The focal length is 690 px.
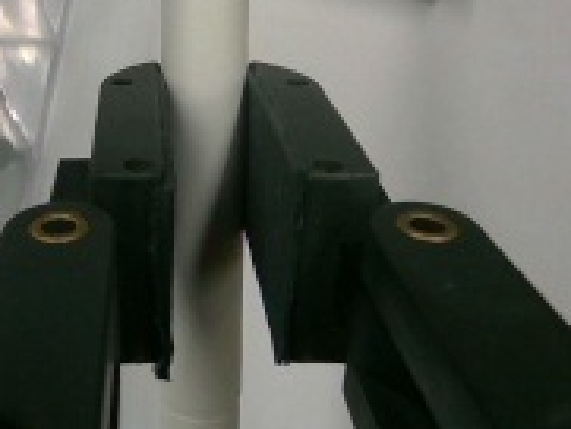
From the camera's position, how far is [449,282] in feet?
0.230

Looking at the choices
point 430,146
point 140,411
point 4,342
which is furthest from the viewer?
point 430,146

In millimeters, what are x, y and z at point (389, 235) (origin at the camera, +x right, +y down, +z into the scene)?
(11, 2, 77)

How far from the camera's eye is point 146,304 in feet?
0.262

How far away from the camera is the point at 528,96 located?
242mm

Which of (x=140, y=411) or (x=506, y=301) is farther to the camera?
(x=140, y=411)

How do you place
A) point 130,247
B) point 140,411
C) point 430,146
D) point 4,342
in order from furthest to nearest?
1. point 430,146
2. point 140,411
3. point 130,247
4. point 4,342

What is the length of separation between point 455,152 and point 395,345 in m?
0.164

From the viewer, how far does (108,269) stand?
0.218ft

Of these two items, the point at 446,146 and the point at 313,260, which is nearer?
the point at 313,260

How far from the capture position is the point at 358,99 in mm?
236

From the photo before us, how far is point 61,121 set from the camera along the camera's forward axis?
0.740 feet

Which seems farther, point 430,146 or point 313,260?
point 430,146

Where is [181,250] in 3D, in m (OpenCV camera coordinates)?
(-0.015, 0.005, 0.100)

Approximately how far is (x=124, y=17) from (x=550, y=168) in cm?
15.1

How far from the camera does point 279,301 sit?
3.50 inches

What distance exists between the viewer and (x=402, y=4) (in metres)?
0.248

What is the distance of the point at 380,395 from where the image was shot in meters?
0.082

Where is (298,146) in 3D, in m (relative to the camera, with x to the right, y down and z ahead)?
(0.001, -0.008, 0.081)

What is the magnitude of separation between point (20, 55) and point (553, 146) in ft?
0.558

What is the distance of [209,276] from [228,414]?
0.023 meters
